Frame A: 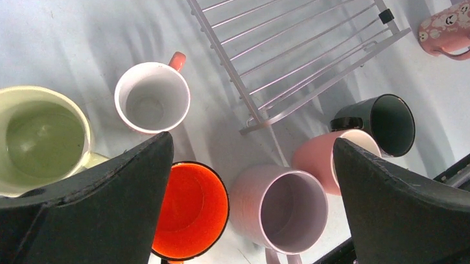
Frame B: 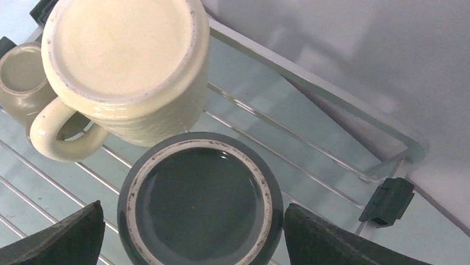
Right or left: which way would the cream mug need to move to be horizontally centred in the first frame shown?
right
